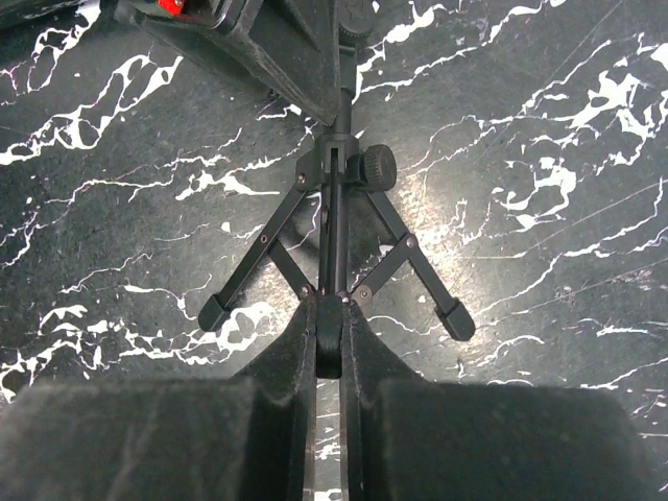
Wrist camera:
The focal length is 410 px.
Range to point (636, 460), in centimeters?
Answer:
About 3.1cm from the camera.
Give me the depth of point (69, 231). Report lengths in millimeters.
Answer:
262mm or so.
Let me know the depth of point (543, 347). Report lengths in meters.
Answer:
Roughly 0.240m.
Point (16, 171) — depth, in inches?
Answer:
It's roughly 10.3in from the lens.
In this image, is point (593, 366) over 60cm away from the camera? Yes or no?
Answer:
no
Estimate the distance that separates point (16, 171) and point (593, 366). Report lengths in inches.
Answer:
Best guess: 14.9in.
